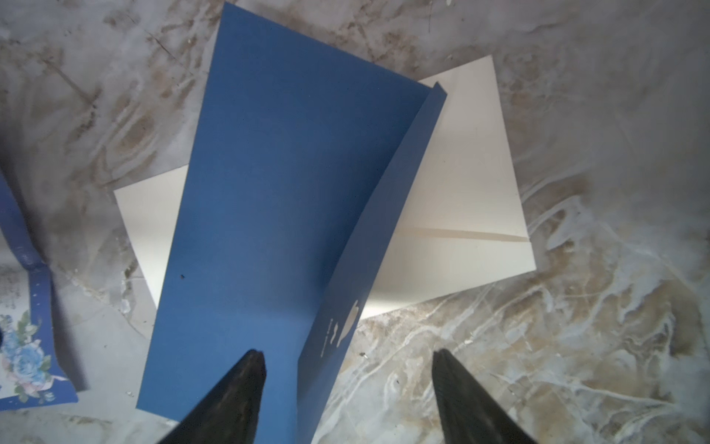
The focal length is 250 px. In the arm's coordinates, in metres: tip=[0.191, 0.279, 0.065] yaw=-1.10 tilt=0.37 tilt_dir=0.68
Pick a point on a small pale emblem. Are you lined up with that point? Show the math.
Small pale emblem: pixel (348, 322)
Where the gripper would land: (356, 321)
Gap right in the picture ≈ -0.004 m
Gap up in the picture ≈ 0.001 m
Picture right, in the arm's axes = (cos(yaw), sin(yaw)) = (cos(-1.10), sin(-1.10)) = (0.454, -0.891)
Picture up, in the arm's axes = (-sin(yaw), cos(yaw)) = (0.891, 0.454)
Move = gap right · picture right + gap up · picture up = -0.004 · (0.454, -0.891) + 0.001 · (0.891, 0.454) = (-0.001, 0.004) m
Target = tip + move = (0.191, 0.279) + (-0.001, 0.004) = (0.190, 0.283) m
Length of the move = √((-0.001)² + 0.004²) = 0.004 m
Lined up (within 0.02 m)? 0.004 < 0.02, so yes
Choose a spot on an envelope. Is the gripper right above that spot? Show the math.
Envelope: pixel (276, 192)
Where the gripper would land: (356, 321)
Gap right in the picture ≈ -0.043 m
Gap up in the picture ≈ 0.060 m
Picture right, in the arm's axes = (cos(yaw), sin(yaw)) = (cos(-1.10), sin(-1.10)) = (0.454, -0.891)
Picture up, in the arm's axes = (-sin(yaw), cos(yaw)) = (0.891, 0.454)
Move = gap right · picture right + gap up · picture up = -0.043 · (0.454, -0.891) + 0.060 · (0.891, 0.454) = (0.034, 0.066) m
Target = tip + move = (0.191, 0.279) + (0.034, 0.066) = (0.225, 0.345) m
Length of the move = √(0.034² + 0.066²) = 0.074 m
Lined up (within 0.02 m)? 0.074 ≥ 0.02, so no
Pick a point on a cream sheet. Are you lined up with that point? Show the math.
Cream sheet: pixel (460, 192)
Where the gripper would land: (356, 321)
Gap right in the picture ≈ 0.055 m
Gap up in the picture ≈ 0.060 m
Picture right, in the arm's axes = (cos(yaw), sin(yaw)) = (cos(-1.10), sin(-1.10)) = (0.454, -0.891)
Picture up, in the arm's axes = (-sin(yaw), cos(yaw)) = (0.891, 0.454)
Move = gap right · picture right + gap up · picture up = 0.055 · (0.454, -0.891) + 0.060 · (0.891, 0.454) = (0.078, -0.022) m
Target = tip + move = (0.191, 0.279) + (0.078, -0.022) = (0.269, 0.257) m
Length of the move = √(0.078² + (-0.022)²) = 0.081 m
Lined up (within 0.02 m)? 0.081 ≥ 0.02, so no
